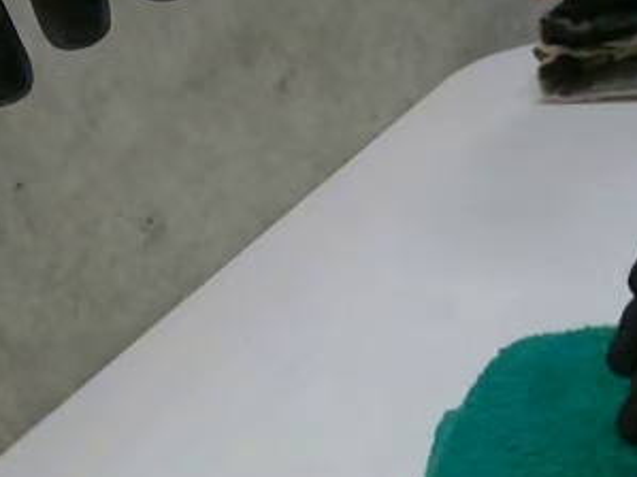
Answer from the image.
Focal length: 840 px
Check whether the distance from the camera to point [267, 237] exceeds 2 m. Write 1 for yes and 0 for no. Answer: 0
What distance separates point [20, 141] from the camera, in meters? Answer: 0.699 m
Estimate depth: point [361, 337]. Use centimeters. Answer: 51.4 cm
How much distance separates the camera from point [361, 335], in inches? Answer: 20.4 in
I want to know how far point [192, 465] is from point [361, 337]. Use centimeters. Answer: 12.7 cm
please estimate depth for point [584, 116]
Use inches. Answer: 25.2 in
